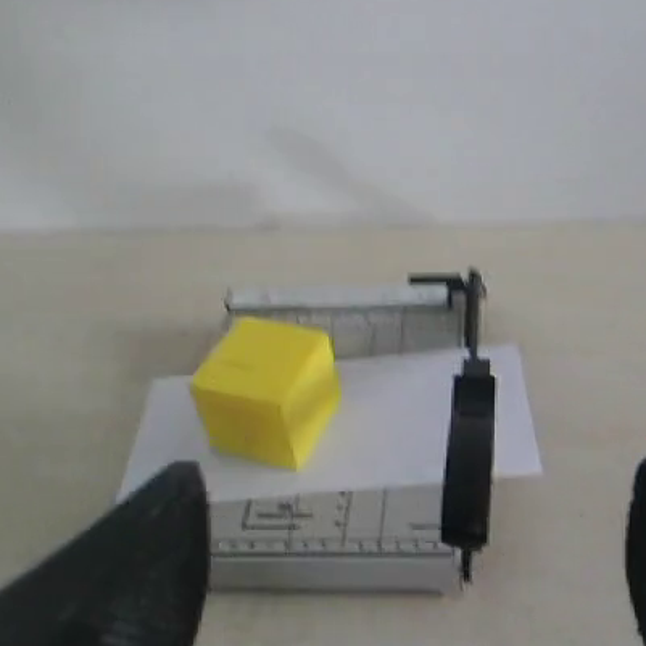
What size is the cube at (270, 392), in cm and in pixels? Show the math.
True size ≈ 9.3 cm
Opposite edges: (193, 376), (337, 406)
Apparent size = √((337 − 193)² + (406 − 376)²) = 147 px
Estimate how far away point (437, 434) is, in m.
0.487
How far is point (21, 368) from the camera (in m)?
0.623
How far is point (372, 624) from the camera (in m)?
0.436
